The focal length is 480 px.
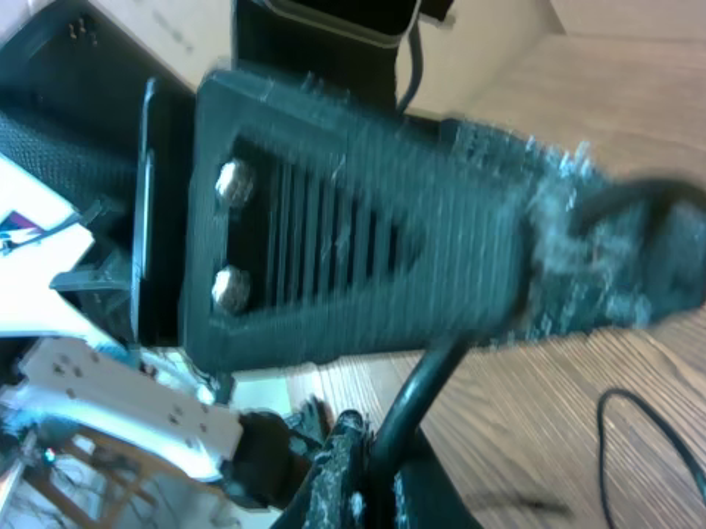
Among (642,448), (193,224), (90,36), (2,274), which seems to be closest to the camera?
(193,224)

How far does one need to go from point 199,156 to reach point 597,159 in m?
0.659

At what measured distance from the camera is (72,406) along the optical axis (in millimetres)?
413

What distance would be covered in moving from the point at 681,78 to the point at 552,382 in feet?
1.573

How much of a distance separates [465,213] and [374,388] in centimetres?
62.0

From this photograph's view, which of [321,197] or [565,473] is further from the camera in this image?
[565,473]

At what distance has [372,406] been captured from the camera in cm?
63.6

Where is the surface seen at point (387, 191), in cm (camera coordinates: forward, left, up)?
(7.2, -0.5, 1.1)

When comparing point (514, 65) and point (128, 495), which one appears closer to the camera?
point (514, 65)

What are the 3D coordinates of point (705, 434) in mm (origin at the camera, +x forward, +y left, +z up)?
(355, -279, -135)

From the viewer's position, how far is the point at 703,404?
368mm

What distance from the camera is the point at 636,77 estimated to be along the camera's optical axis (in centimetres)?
69.3

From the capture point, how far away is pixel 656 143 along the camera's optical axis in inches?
22.87

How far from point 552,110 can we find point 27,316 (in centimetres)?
78.5

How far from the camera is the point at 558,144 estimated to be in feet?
2.359

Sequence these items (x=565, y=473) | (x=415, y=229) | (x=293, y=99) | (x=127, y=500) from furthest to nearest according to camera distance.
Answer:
(x=127, y=500) → (x=565, y=473) → (x=293, y=99) → (x=415, y=229)

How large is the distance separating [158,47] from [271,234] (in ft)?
2.924

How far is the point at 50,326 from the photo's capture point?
29.5 cm

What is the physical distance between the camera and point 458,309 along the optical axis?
0.204 feet

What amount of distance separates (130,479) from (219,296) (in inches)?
110.04

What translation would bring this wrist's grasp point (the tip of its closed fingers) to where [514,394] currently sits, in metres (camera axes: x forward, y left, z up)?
(0.403, -0.165, -0.104)

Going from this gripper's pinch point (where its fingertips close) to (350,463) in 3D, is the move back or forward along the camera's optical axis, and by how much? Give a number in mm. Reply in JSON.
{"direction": "back", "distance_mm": 23}

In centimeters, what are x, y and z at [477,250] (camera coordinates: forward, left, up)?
(5.9, -1.6, 0.2)

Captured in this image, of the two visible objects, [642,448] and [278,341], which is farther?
[642,448]

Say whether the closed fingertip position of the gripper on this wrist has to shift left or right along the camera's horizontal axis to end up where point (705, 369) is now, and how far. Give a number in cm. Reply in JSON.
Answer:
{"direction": "right", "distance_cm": 29.3}

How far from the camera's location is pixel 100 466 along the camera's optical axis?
94.68 inches

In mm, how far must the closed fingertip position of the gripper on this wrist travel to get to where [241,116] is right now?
70
